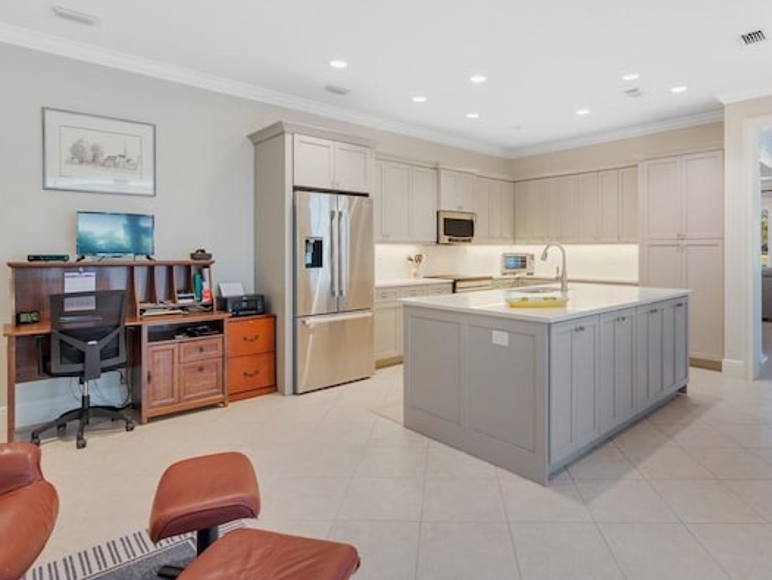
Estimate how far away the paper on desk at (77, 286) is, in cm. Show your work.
Edges: (79, 270), (79, 311)
Real size ≈ 31.1 cm
Size in the image = 311 - 270 = 41 px
Focal length ≈ 460 px
Depth = focal length * real size / size in the image = 460 * 31.1 / 41 = 348.9 cm
